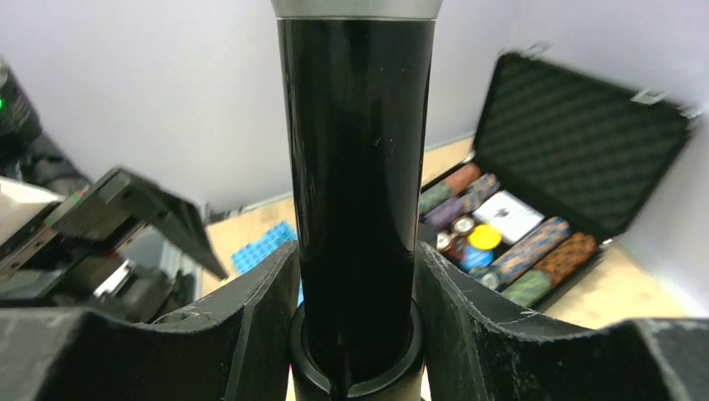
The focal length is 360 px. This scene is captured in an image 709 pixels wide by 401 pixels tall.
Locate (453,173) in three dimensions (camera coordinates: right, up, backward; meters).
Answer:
(0.178, 0.062, -0.702)

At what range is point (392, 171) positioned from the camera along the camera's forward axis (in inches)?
3.22

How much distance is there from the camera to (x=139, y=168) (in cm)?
73.0

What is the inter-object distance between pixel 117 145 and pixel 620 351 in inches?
32.49

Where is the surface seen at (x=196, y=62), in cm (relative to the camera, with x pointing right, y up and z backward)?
(-28.4, 24.8, -62.4)

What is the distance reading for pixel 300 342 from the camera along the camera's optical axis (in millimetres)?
114

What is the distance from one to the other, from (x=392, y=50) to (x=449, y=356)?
72 millimetres

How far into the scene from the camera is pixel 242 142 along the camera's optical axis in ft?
2.457

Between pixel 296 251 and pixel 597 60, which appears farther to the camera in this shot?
pixel 597 60

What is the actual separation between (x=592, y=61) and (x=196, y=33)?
0.634 metres

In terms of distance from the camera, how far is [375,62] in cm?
7.0

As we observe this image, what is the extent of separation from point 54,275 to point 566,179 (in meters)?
0.653

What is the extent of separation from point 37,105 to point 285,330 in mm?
747

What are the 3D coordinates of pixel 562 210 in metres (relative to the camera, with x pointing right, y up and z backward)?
(0.331, -0.009, -0.594)

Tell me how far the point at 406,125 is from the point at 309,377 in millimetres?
78

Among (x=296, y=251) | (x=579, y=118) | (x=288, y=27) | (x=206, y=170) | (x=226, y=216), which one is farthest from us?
(x=226, y=216)

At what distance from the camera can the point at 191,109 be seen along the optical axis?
2.221 feet

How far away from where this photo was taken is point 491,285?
550 millimetres

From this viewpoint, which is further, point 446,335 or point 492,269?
point 492,269

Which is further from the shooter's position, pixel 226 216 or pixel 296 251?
pixel 226 216

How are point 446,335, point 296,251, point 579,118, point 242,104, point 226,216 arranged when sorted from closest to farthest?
point 446,335, point 296,251, point 579,118, point 242,104, point 226,216

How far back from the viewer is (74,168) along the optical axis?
0.986 feet

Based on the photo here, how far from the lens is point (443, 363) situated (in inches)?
3.76
